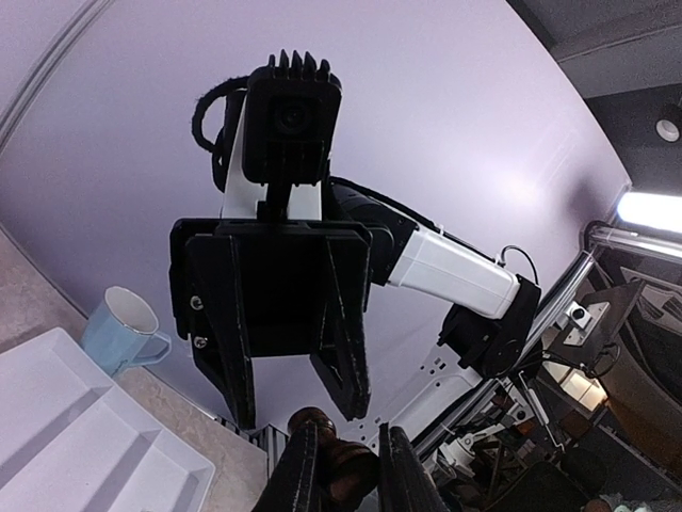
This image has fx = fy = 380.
Question: Compute the depth of the spot at (305, 210) in camera coordinates.
[A] 10 cm
[B] 5 cm
[C] 19 cm
[D] 35 cm
Answer: C

Question: How far from the camera would you say the spot at (356, 269) is?
[A] 10 cm
[B] 42 cm
[C] 26 cm
[D] 16 cm
Answer: D

Question: what is distance between the spot at (356, 269) and the spot at (224, 486)
[A] 43 cm
[B] 79 cm
Answer: A

Question: The spot at (352, 49) or the spot at (224, 486): which one is farther away from the camera?
[A] the spot at (224, 486)
[B] the spot at (352, 49)
Answer: B

Question: Next: the spot at (220, 40) or the spot at (53, 389), which is closer to the camera?
[A] the spot at (220, 40)
[B] the spot at (53, 389)
Answer: B

Question: Compute the depth of the spot at (460, 419) in camera coordinates.
[A] 132 cm
[B] 70 cm
Answer: B

